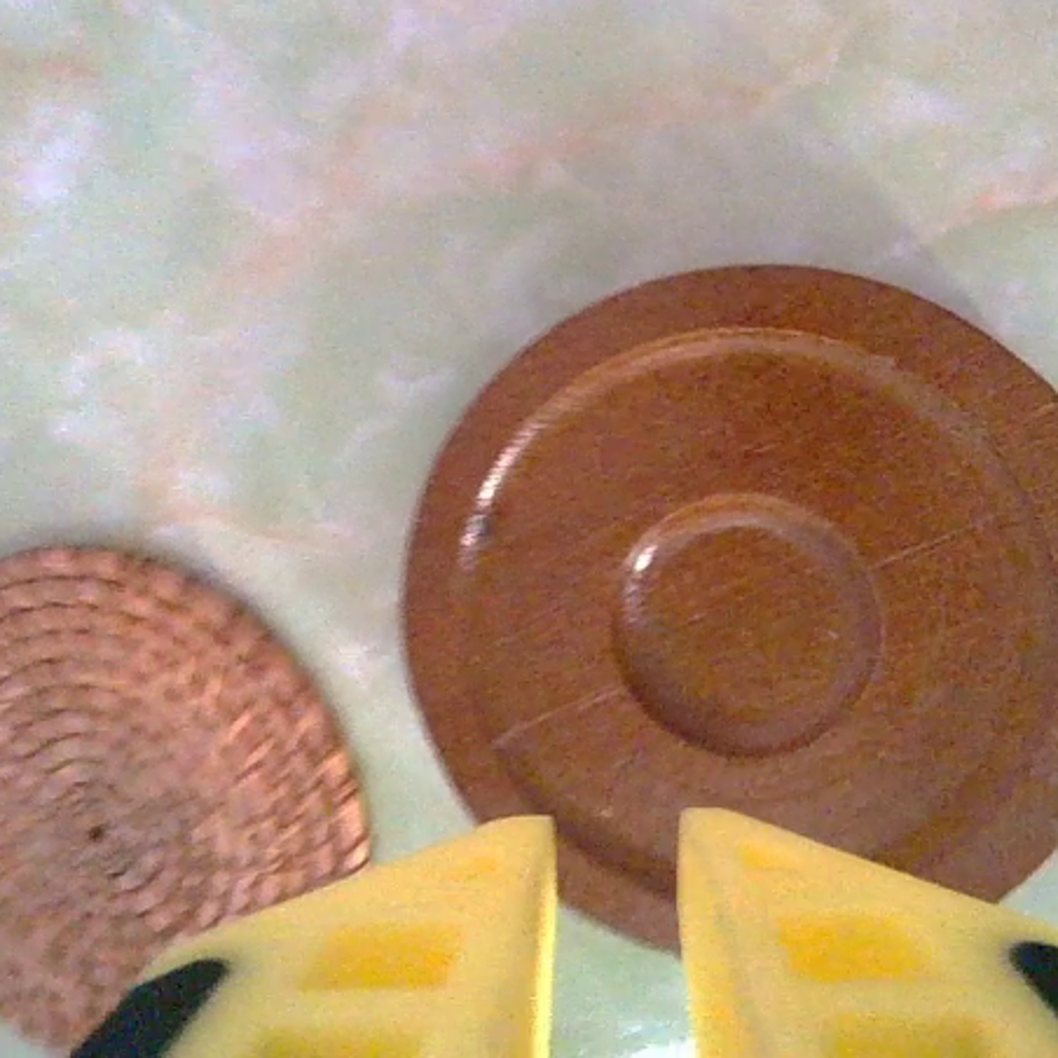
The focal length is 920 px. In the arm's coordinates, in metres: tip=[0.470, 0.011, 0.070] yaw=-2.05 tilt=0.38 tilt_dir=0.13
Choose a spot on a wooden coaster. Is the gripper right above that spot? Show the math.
Wooden coaster: at (757, 614)
Spot straight below the gripper: (688, 690)
Error right in the image ≈ 0.011 m
Error up in the image ≈ 0.012 m
Image right, in the arm's axes = (cos(yaw), sin(yaw)) = (cos(-2.05), sin(-2.05)) = (-0.461, -0.887)
Image up, in the arm's axes = (-sin(yaw), cos(yaw)) = (0.887, -0.461)
Move = error right · image right + error up · image up = 0.011 · (-0.461, -0.887) + 0.012 · (0.887, -0.461) = (0.006, -0.015) m
Goal = tip + move = (0.470, 0.011) + (0.006, -0.015) = (0.476, -0.004) m
Distance to move = √(0.006² + (-0.015)²) = 0.016 m
Lined up (within 0.02 m)? 0.016 < 0.02, so yes
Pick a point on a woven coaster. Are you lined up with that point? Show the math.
Woven coaster: at (92, 778)
Spot straight below the gripper: (688, 690)
Error right in the image ≈ -0.115 m
Error up in the image ≈ -0.024 m
Image right, in the arm's axes = (cos(yaw), sin(yaw)) = (cos(-2.05), sin(-2.05)) = (-0.461, -0.887)
Image up, in the arm's axes = (-sin(yaw), cos(yaw)) = (0.887, -0.461)
Move = error right · image right + error up · image up = -0.115 · (-0.461, -0.887) + (-0.024) · (0.887, -0.461) = (0.032, 0.113) m
Goal = tip + move = (0.470, 0.011) + (0.032, 0.113) = (0.502, 0.124) m
Distance to move = √(0.032² + 0.113²) = 0.117 m
Lined up (within 0.02 m)? 0.117 ≥ 0.02, so no
